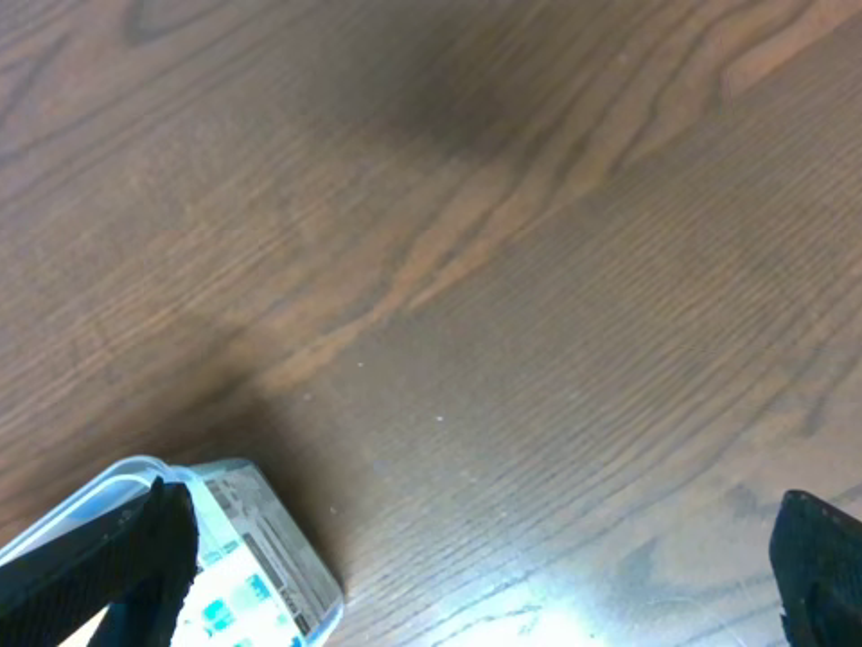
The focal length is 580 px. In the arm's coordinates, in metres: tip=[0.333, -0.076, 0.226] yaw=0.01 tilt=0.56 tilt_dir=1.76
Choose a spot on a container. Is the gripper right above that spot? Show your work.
Container: pixel (263, 601)
Going straight down, the gripper lands at: (531, 433)
Error right in the picture ~ -0.125 m
Error up in the picture ~ -0.077 m
Picture right, in the arm's axes = (cos(yaw), sin(yaw)) = (cos(0.01), sin(0.01)) = (1.000, 0.010)
Picture up, in the arm's axes = (-sin(yaw), cos(yaw)) = (-0.010, 1.000)
Move = error right * picture right + error up * picture up = -0.125 * (1.000, 0.010) + (-0.077) * (-0.010, 1.000) = (-0.124, -0.078) m
Target = tip + move = (0.333, -0.076) + (-0.124, -0.078) = (0.209, -0.154) m
Length of the move = sqrt((-0.124)**2 + (-0.078)**2) = 0.146 m
Lined up (within 0.02 m)? 0.146 >= 0.02, so no
